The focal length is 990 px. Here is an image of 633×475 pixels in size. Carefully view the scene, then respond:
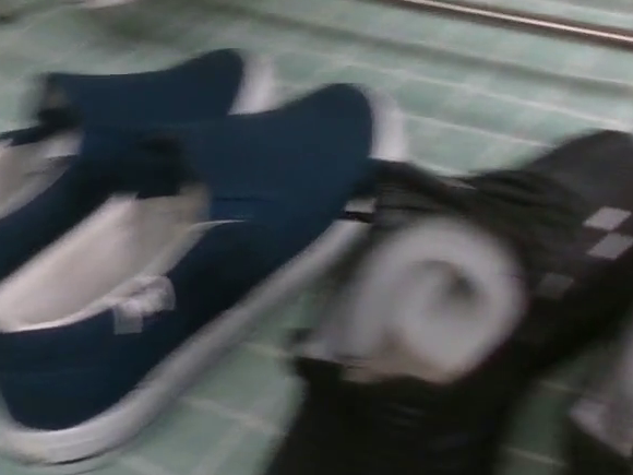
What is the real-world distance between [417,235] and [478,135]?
0.221 m

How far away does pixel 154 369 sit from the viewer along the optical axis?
1.356 ft

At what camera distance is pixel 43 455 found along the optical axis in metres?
0.410

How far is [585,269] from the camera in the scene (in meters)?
0.390

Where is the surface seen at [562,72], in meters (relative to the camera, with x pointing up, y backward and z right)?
(0.104, -0.634, 0.155)

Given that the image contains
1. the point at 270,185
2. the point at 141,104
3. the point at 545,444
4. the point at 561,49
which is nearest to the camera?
the point at 545,444

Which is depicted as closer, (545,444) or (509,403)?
(509,403)

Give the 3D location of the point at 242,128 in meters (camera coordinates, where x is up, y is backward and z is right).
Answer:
(0.053, -0.486, -0.036)

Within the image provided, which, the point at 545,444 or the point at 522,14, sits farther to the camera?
the point at 522,14

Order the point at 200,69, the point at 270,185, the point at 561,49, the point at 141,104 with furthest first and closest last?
1. the point at 561,49
2. the point at 200,69
3. the point at 141,104
4. the point at 270,185

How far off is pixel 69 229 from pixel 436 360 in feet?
0.653

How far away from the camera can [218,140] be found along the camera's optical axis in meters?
0.471

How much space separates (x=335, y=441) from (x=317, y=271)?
16.3 cm

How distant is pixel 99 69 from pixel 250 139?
0.264 meters

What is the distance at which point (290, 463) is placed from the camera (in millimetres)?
353

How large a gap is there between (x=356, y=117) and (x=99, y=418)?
0.207 metres

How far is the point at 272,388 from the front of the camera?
443 millimetres

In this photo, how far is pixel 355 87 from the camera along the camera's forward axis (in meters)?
0.545

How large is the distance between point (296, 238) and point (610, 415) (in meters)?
0.181

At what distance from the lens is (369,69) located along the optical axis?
0.665 meters

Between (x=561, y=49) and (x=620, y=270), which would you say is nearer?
(x=620, y=270)

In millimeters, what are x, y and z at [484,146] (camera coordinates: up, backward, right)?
(52, -577, 97)

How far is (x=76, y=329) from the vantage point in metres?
0.382
